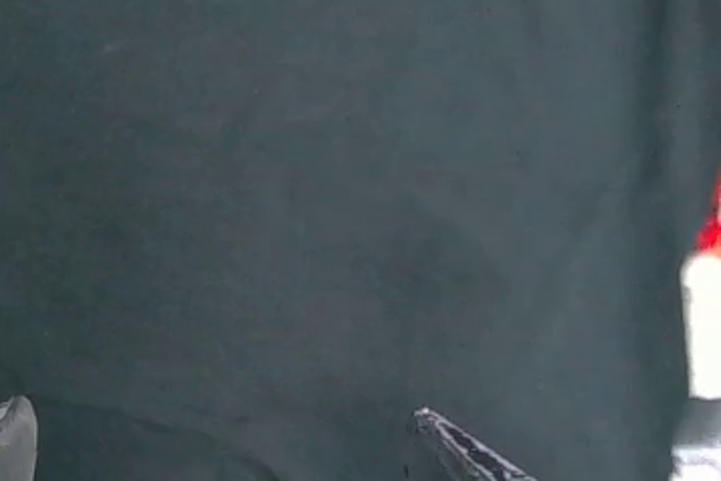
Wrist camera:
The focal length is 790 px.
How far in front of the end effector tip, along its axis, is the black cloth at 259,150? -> 168 mm
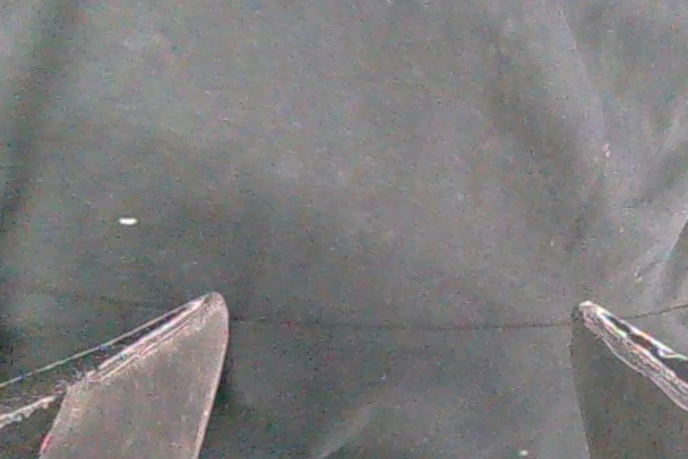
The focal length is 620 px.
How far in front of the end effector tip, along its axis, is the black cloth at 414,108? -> 68 mm
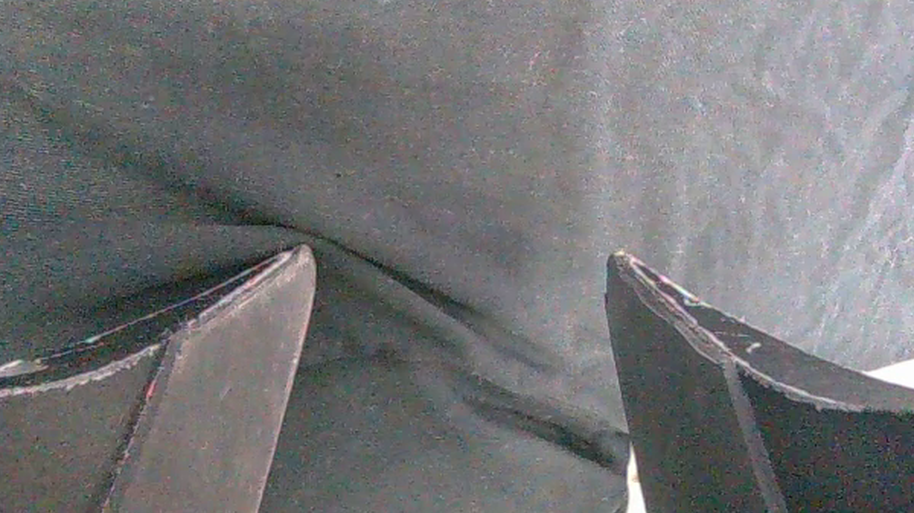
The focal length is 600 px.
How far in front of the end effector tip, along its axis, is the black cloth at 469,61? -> 51 mm
